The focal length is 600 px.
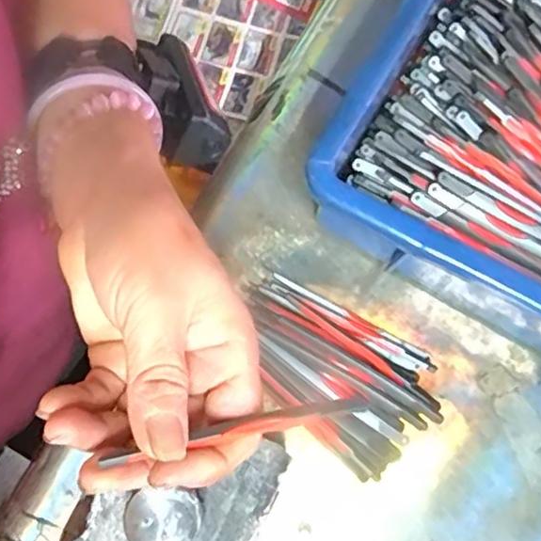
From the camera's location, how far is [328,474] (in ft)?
1.063

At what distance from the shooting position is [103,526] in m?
0.271

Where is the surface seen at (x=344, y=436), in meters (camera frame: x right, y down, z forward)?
(0.041, 0.092, 0.328)

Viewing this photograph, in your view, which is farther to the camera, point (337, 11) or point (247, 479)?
point (337, 11)

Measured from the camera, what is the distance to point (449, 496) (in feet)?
1.078

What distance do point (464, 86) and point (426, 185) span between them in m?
0.066

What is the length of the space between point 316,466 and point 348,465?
0.70 inches

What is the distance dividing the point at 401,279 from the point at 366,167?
0.232ft

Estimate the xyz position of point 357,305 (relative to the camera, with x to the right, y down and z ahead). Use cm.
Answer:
(5.1, 2.1, 35.8)

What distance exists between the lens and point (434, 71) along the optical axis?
36.1 cm

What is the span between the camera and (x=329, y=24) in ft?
1.363

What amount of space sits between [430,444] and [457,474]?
0.022m

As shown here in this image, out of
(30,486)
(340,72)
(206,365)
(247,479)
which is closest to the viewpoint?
(206,365)

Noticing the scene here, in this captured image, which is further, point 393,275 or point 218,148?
point 393,275

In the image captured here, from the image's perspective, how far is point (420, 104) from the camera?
352 mm

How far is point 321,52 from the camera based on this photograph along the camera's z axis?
0.410 m

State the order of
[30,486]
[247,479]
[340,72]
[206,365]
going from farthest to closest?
[340,72], [30,486], [247,479], [206,365]

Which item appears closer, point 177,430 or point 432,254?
point 177,430

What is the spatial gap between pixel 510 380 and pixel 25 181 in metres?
0.283

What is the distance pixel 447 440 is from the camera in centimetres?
33.5

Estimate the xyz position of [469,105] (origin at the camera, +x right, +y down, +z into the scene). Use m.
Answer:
(0.109, -0.089, 0.349)

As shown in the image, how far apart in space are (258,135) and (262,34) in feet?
1.333

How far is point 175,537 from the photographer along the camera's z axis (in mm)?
254
